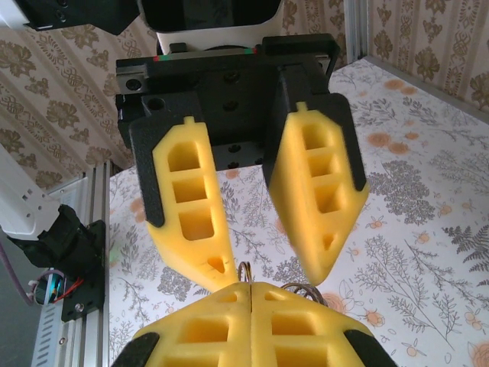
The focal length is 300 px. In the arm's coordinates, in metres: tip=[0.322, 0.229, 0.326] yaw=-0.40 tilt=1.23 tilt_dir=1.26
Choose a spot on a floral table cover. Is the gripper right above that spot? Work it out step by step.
Floral table cover: at (409, 274)
Spot straight below the gripper: below the image
Error right in the image ≈ 0.134 m
Error up in the image ≈ 0.141 m
Image right, in the arm's axes = (cos(yaw), sin(yaw)) = (cos(-0.40), sin(-0.40)) = (0.921, -0.389)
Image up, in the arm's axes = (-sin(yaw), cos(yaw)) = (0.389, 0.921)
Move = error right × image right + error up × image up = 0.134 × (0.921, -0.389) + 0.141 × (0.389, 0.921) = (0.178, 0.078) m
Goal = tip + move = (0.322, 0.229) + (0.178, 0.078) = (0.500, 0.307) m
Distance to move = √(0.178² + 0.078²) = 0.194 m
Lined up (within 0.02 m)? 0.194 ≥ 0.02, so no
